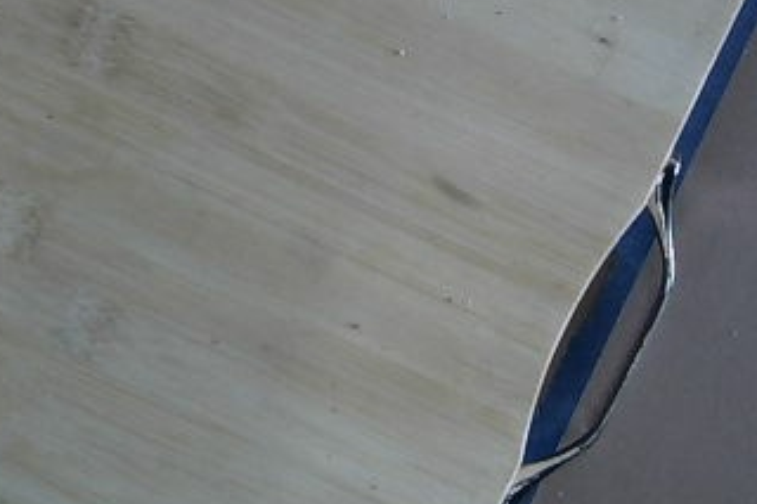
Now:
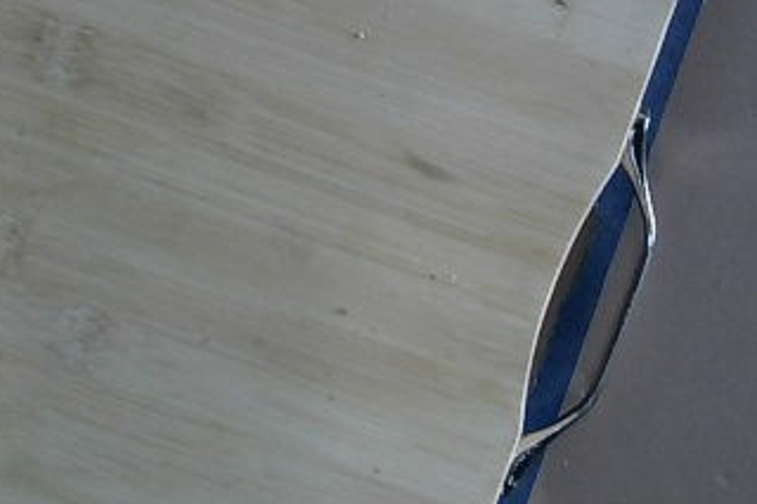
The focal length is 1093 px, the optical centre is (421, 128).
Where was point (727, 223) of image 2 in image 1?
[744, 274]
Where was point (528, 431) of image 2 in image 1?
[527, 462]
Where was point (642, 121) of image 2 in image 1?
[672, 166]
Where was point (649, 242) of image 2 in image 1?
[666, 286]
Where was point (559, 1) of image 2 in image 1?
[603, 38]
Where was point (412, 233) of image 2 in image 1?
[432, 254]
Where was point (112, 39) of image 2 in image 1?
[150, 31]
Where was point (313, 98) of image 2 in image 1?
[346, 110]
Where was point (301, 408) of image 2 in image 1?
[304, 418]
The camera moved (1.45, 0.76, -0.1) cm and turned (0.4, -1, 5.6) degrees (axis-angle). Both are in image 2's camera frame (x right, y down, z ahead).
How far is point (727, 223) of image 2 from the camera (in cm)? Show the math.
Same point in image 1: (744, 274)
Lens distortion: small
Without the rotation = (744, 274) rotated by (-0.4, 1, -5.6) degrees = (778, 249)
Shift in x = 778 − 727 = 51 px
Pixels from centre = 778 − 421 = 357 px
Depth = (focal length × move right − pixels from centre × move ahead) / shift = (1093 × 1.45 − 357 × (-0.1)) / 51 = (1584.85 − (-35.7)) / 51 = 1620.55 / 51 = 31.8 cm
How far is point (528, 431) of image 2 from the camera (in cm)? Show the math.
Same point in image 1: (527, 462)
Lens distortion: small
Without the rotation = (527, 462) rotated by (-0.4, 1, -5.6) degrees = (579, 458)
Shift in x = 579 − 528 = 51 px
Pixels from centre = 579 − 421 = 158 px
Depth = (focal length × move right − pixels from centre × move ahead) / shift = (1093 × 1.45 − 158 × (-0.1)) / 51 = (1584.85 − (-15.8)) / 51 = 1600.65 / 51 = 31.4 cm
